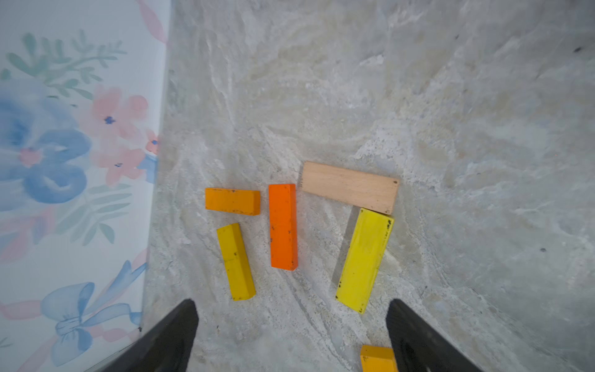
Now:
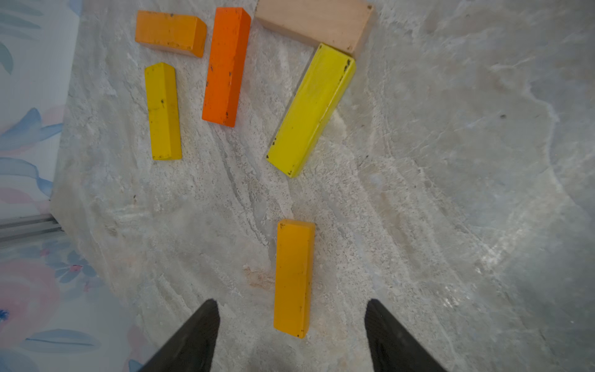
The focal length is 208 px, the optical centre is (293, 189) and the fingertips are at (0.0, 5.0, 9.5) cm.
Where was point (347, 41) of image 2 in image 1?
[384, 206]
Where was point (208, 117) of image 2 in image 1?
[276, 265]
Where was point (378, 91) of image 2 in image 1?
[419, 233]
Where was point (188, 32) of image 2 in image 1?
[248, 202]
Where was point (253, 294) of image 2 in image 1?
out of view
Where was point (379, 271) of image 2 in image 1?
out of view
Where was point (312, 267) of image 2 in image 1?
out of view
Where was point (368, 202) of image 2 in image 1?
[440, 327]
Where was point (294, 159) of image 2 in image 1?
[361, 299]
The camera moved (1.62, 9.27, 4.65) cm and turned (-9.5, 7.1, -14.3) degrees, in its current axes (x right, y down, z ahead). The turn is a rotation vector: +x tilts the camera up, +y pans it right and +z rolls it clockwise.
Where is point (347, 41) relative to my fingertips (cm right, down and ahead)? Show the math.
In image 1: (384, 206)
Lens distortion: small
With the camera's turn undone = (384, 206) rotated by (9.5, -7.1, 14.3) degrees = (352, 190)
Shift in y = 190 - 41 = 149 px
Pixels from centre = 190 - 189 = 1 px
Depth = (focal length · move down - pixels from centre · move ahead) / shift = (208 · 9.27 - 1 · 4.65) / 149 = (1928.16 - 4.65) / 149 = 1923.51 / 149 = 12.9 cm
Right of the camera ≈ 3.4 cm
Down from the camera ≈ -8.5 cm
Offset = (right, down, depth) - fingertips = (3.4, -8.5, 12.9) - (0.0, 5.0, 9.5) = (3.4, -13.5, 3.4) cm
Would closing now pinch that exact spot? no
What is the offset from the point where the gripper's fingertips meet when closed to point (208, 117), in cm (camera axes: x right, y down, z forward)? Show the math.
In image 1: (276, 265)
Lens distortion: small, but non-square pixels can throw off triangulation
Depth by eye ≈ 19.2 cm
Right of the camera ≈ -7.9 cm
Down from the camera ≈ -6.2 cm
Offset = (right, down, depth) - fingertips = (-7.9, -6.2, 19.2) - (0.0, 5.0, 9.5) = (-7.9, -11.2, 9.7) cm
Would closing now pinch that exact spot? no
